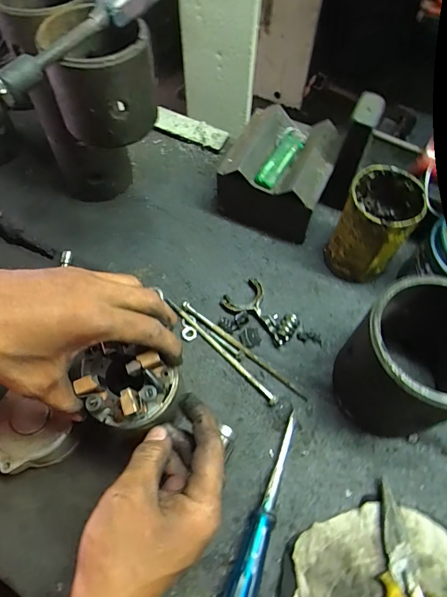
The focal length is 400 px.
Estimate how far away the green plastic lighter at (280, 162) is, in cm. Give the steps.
Endpoints: (299, 129), (258, 185)
Real size: about 7.8 cm
Size in pixels = sqrt((299 - 258)^2 + (185 - 129)^2) = 69 px
Distance = focal length * real size / size in pixels = 400 * 7.8 / 69 = 45.2 cm
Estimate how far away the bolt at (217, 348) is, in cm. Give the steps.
Endpoints: (167, 298), (275, 404)
Real size: about 16.3 cm
Size in pixels = sqrt((275 - 167)^2 + (404 - 298)^2) = 151 px
Distance = focal length * real size / size in pixels = 400 * 16.3 / 151 = 43.2 cm
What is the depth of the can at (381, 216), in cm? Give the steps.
Endpoints: (401, 169), (353, 283)
Real size: about 13.7 cm
Size in pixels = sqrt((401 - 353)^2 + (283 - 169)^2) = 124 px
Distance = focal length * real size / size in pixels = 400 * 13.7 / 124 = 44.2 cm
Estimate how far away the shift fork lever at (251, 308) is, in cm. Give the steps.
Endpoints: (220, 300), (282, 343)
Real size: about 8.4 cm
Size in pixels = sqrt((282 - 220)^2 + (343 - 300)^2) = 75 px
Distance = focal length * real size / size in pixels = 400 * 8.4 / 75 = 44.8 cm
